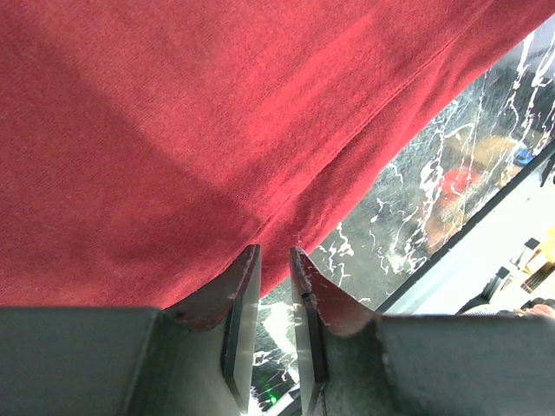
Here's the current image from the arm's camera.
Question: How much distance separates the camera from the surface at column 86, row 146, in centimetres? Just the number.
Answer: 9.8

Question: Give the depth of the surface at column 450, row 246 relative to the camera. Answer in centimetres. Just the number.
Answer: 45.1

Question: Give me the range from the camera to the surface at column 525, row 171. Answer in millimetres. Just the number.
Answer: 450

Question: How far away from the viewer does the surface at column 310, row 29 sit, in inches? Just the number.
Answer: 4.6

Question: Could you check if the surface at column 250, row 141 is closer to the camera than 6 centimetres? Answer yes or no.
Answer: No

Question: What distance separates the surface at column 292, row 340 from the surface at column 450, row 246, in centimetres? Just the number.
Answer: 26.8

